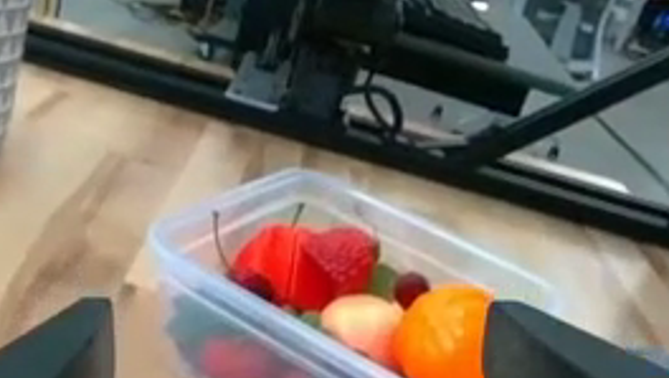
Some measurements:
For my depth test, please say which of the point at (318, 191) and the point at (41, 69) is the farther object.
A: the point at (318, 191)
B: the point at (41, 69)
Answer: B
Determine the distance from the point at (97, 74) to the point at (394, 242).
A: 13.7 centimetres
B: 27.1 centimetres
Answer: B
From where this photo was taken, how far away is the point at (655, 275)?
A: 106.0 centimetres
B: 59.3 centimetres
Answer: B
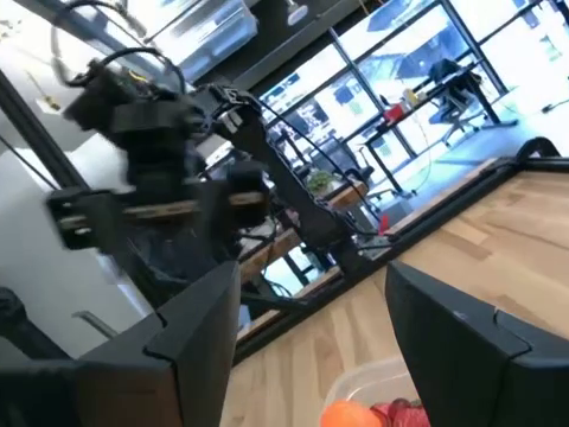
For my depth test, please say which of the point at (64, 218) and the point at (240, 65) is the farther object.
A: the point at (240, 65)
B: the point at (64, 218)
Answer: A
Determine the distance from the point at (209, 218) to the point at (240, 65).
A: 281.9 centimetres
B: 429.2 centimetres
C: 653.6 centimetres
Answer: B
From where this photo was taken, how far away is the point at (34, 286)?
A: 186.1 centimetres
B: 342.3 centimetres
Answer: B
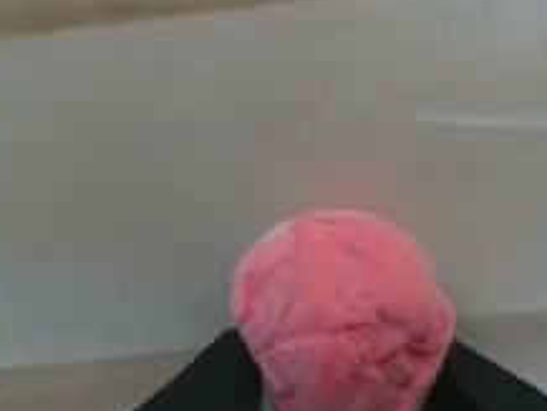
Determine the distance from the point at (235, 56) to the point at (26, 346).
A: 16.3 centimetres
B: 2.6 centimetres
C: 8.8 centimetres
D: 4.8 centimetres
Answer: D
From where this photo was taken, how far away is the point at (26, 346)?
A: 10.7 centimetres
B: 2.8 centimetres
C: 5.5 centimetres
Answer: A
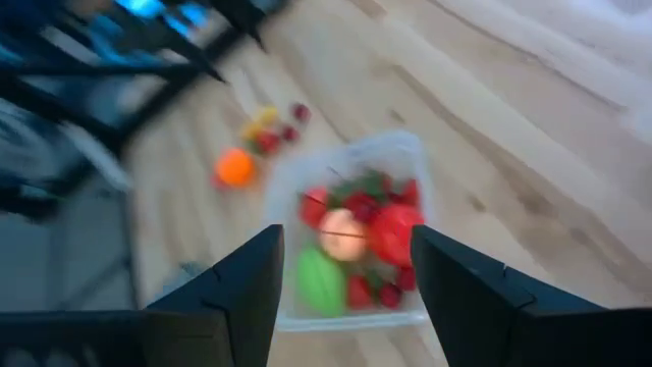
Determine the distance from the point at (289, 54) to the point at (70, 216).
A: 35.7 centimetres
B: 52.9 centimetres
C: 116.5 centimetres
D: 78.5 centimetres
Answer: B
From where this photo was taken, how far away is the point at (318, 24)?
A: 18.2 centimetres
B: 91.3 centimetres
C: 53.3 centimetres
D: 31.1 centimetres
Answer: C
